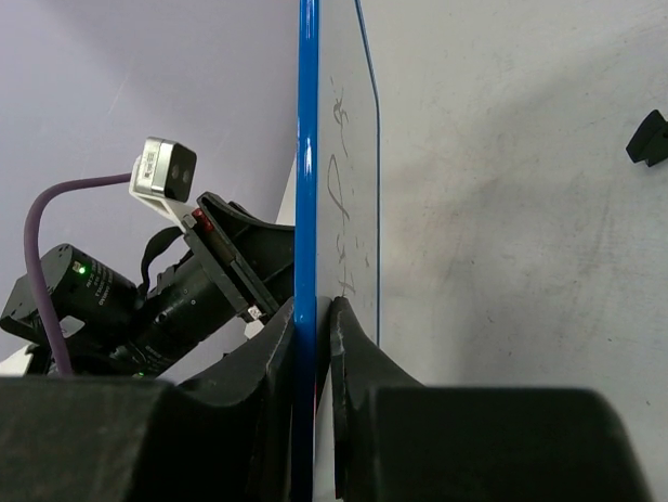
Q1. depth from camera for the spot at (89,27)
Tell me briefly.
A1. The distance between the lens and the spot at (89,27) is 28.0 inches.

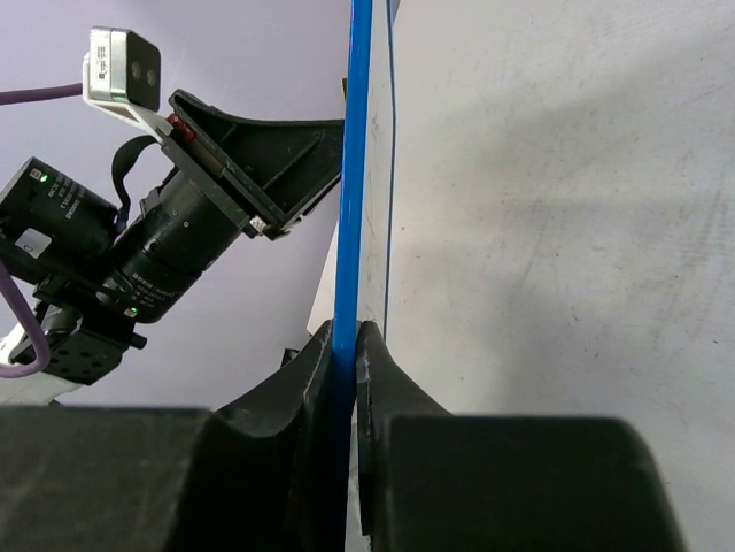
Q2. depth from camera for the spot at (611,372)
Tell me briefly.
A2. The distance between the lens and the spot at (611,372) is 11.8 inches.

